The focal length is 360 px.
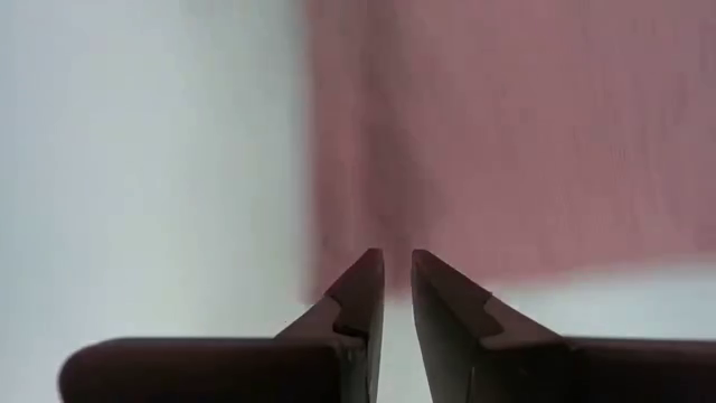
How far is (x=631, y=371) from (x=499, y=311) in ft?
0.112

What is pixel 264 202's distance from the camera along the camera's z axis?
22.4cm

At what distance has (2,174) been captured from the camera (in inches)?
9.97

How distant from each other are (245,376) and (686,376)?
0.043 metres

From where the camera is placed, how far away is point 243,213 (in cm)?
22.6

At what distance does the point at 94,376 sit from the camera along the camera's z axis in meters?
0.035

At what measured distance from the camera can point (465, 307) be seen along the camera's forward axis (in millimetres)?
70

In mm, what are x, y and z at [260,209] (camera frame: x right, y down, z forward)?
(-61, 4, 224)

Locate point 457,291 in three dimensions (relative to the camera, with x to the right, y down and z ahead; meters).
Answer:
(0.021, 0.019, 0.076)

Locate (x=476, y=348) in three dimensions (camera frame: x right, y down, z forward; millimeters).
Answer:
(20, 24, 60)

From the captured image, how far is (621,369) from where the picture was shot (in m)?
0.035

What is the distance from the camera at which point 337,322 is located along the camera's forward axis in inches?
2.47

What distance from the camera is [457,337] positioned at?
6.8 centimetres

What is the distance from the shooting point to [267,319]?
223mm
